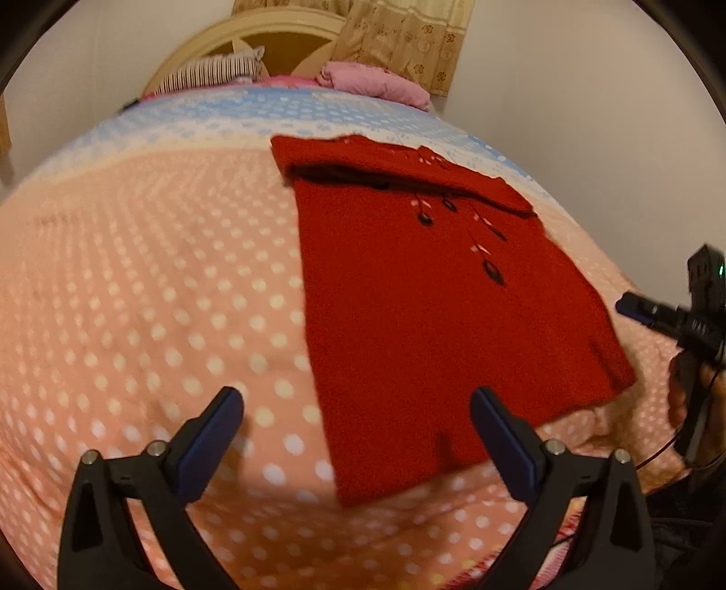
The image puts point (342, 268) at a depth of 18.7 cm.
Between point (259, 520) and point (182, 271), the lens is nearest to point (259, 520).
The distance between the lens and point (148, 416) is 10.3 cm.
The z-distance from the camera to point (402, 462) is 11.9 cm.
Depth-wise, of point (482, 93) and point (470, 390), the nearer is point (470, 390).
